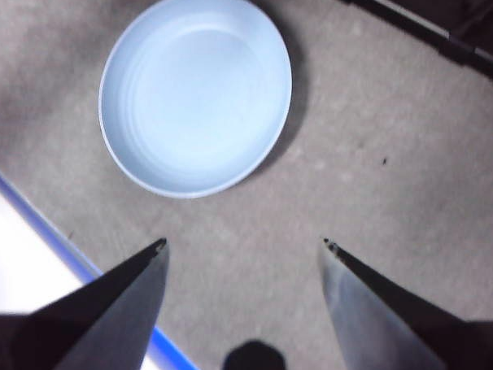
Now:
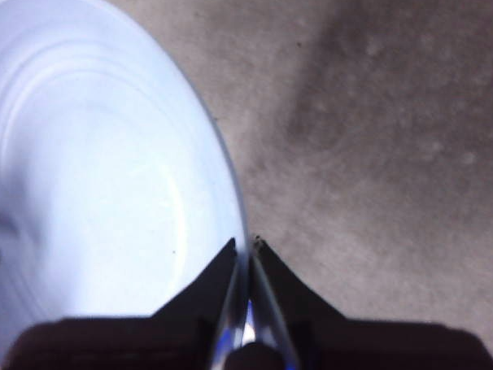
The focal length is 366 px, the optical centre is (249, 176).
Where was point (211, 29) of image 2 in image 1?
[118, 6]
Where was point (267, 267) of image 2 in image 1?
on the gripper
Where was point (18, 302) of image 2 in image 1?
out of view
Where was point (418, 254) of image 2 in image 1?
[272, 238]
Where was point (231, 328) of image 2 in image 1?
on the gripper
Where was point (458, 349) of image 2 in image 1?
on the gripper
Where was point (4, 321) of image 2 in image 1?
out of view
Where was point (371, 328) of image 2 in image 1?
on the gripper
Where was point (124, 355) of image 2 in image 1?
on the gripper
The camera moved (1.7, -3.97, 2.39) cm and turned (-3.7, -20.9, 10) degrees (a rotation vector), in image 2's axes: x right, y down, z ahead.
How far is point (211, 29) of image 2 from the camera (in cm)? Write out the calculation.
Match in image 1: (118, 6)
Lens distortion: small
Corrected for the turn = (118, 6) rotated by (3.7, 20.9, -10) degrees = (227, 3)
Disparity in y = 3 − 29 = -26 px
Pixels from centre = 3 − 176 = -173 px
Depth = (focal length × move down − pixels from centre × move ahead) / disparity = (366 × (-3.97) − (-173) × 2.39) / (-26) = (-1453.02 − (-413.47)) / (-26) = -1039.55 / (-26) = 40.0 cm
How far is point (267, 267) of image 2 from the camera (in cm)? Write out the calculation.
Match in image 1: it moves with the camera, so can't triangulate
Estimated depth ≈ 10.5 cm
